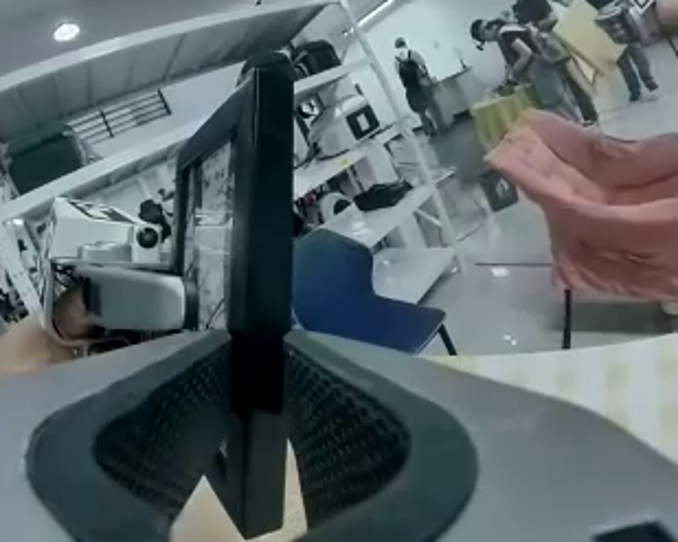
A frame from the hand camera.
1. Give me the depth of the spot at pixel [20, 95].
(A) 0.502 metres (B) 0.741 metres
B
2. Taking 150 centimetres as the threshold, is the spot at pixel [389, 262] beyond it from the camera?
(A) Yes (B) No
A
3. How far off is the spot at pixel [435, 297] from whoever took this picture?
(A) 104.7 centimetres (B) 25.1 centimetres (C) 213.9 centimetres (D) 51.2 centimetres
C
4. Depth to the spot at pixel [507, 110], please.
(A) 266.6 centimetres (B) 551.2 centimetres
A
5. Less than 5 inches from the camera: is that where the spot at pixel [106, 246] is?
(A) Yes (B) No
B
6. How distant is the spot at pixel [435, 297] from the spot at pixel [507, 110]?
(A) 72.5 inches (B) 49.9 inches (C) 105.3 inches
A
